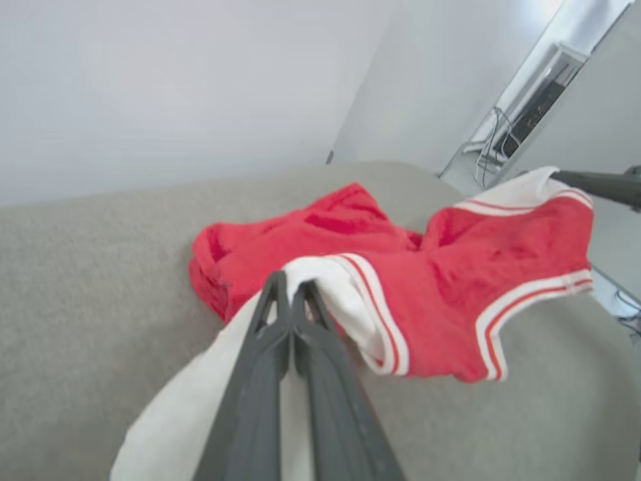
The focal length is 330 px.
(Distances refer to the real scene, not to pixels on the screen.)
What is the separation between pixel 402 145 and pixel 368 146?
126mm

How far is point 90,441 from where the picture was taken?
16.0 cm

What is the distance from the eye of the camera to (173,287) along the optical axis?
9.70 inches

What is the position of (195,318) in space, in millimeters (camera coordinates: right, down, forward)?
(-91, 57, 235)

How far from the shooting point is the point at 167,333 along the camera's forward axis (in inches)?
8.60

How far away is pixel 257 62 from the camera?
42.9 cm

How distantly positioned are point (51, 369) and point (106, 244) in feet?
0.357

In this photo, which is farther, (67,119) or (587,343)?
(587,343)

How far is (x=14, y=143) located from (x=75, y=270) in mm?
204

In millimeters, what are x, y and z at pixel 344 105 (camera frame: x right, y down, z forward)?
(43, -242, 593)

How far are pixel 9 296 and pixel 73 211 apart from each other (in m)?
0.097

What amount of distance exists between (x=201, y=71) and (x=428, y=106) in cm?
58.3

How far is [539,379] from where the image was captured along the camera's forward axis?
0.327 meters

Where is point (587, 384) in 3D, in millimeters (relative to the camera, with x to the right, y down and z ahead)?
(273, 148, 354)

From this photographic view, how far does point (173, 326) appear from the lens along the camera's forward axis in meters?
0.224

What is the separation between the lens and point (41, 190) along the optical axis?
0.357m

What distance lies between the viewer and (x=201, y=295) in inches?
9.74

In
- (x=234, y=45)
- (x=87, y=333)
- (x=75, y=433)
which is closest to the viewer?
(x=75, y=433)

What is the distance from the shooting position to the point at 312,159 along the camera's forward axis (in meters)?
0.633

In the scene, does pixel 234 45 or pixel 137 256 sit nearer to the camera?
pixel 137 256

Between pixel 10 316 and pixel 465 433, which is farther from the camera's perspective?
pixel 465 433

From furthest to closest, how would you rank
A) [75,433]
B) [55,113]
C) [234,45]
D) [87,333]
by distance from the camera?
[234,45], [55,113], [87,333], [75,433]

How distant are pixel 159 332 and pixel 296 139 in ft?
1.422
